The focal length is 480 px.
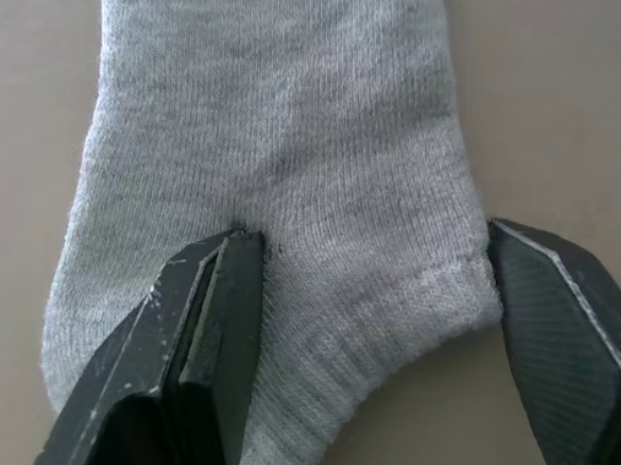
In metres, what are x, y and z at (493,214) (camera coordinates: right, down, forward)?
(0.035, -0.003, 0.090)

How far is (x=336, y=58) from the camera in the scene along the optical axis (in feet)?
0.341

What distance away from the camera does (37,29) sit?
0.373ft

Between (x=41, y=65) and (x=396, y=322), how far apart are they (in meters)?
0.098

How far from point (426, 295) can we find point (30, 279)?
79 mm

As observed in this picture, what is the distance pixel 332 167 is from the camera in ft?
0.331

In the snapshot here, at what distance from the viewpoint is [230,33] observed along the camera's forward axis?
0.108m

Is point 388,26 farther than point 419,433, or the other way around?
point 388,26

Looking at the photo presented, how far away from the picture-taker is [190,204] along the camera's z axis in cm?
10.3

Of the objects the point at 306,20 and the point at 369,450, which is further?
the point at 306,20

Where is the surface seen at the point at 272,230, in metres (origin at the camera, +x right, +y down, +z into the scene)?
(-0.008, 0.000, 0.101)

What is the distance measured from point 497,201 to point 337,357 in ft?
0.138

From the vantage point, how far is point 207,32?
108mm

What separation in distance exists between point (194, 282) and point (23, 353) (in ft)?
0.154

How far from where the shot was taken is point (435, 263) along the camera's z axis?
92 millimetres

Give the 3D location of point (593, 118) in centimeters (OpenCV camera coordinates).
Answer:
(5.9, -2.4, 9.7)

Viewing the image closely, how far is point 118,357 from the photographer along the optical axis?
0.204ft

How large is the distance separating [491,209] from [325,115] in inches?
1.55

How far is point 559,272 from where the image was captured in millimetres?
74
